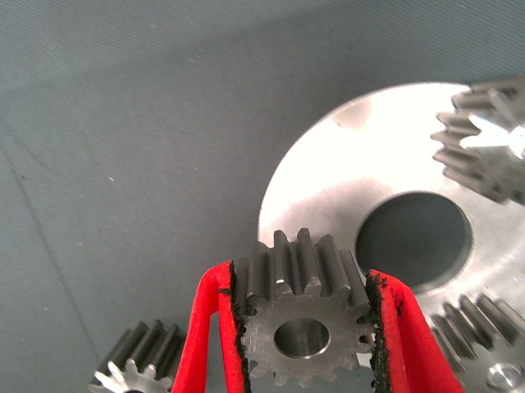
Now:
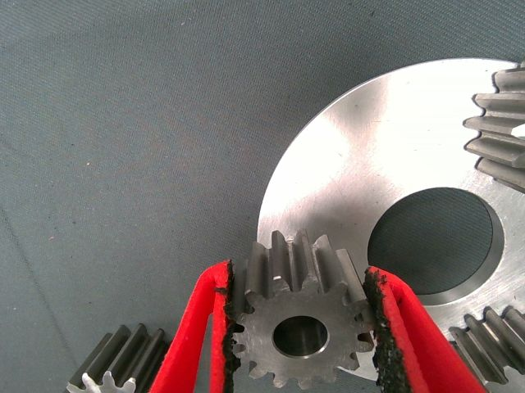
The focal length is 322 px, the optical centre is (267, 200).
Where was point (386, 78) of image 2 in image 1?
[363, 101]
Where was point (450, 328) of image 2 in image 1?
[432, 316]
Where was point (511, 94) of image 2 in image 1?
[467, 114]
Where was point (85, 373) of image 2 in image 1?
[111, 362]
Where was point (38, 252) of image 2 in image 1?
[67, 258]
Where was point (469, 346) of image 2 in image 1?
[448, 332]
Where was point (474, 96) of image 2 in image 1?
[438, 114]
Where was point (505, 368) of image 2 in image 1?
[476, 346]
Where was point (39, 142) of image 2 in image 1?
[70, 162]
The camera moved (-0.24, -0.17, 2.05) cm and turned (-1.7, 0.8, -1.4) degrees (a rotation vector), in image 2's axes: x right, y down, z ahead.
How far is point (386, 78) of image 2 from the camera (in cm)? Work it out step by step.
Match in image 1: (363, 101)
Lens distortion: small
With the camera's turn undone = (363, 101) rotated by (1.7, -0.8, 1.4) degrees = (362, 93)
Disparity in x = 362 - 386 = -24 px
Pixels from centre = 362 - 267 = 95 px
Depth = (focal length · move right - pixels from centre · move ahead) / disparity = (322 · (-0.24) - 95 · 2.05) / (-24) = (-77.28 - 194.75) / (-24) = -272.03 / (-24) = 11.3 cm
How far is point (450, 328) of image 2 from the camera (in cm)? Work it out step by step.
Match in image 1: (432, 316)
Lens distortion: small
With the camera's turn undone = (432, 316) rotated by (1.7, -0.8, 1.4) degrees = (422, 308)
Disparity in x = 422 - 450 = -28 px
Pixels from centre = 422 - 267 = 155 px
Depth = (focal length · move right - pixels from centre · move ahead) / disparity = (322 · (-0.24) - 155 · 2.05) / (-28) = (-77.28 - 317.75) / (-28) = -395.03 / (-28) = 14.1 cm
